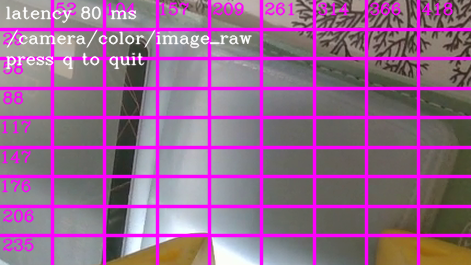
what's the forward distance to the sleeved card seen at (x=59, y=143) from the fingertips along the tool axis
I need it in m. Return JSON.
{"value_m": 0.041}
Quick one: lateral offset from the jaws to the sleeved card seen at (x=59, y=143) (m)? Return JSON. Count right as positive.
{"right_m": -0.072}
